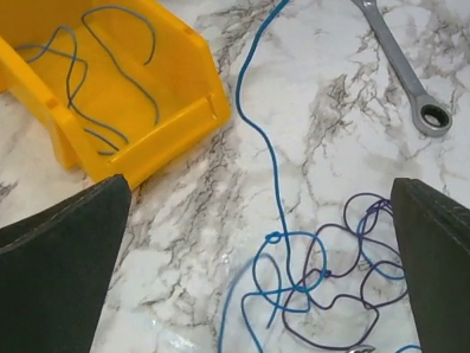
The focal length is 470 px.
If I add a logo on one half, which half keeps it off the small yellow bin at pixel column 128, row 124, right or left?
a: left
b: right
b
Hit the small yellow bin at pixel column 128, row 124 sideways toward the nearest side edge of the frame. Which way is that, right or left?
a: left
b: right
a
